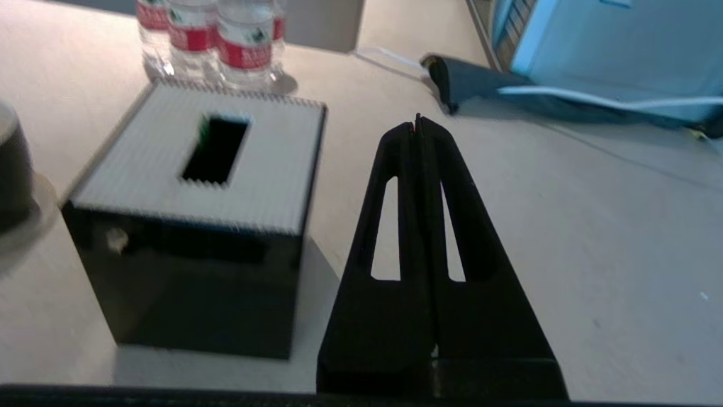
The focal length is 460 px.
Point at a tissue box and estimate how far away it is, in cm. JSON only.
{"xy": [186, 207], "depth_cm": 25.8}
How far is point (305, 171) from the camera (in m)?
0.298
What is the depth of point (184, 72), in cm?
57.2
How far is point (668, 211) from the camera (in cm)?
57.1
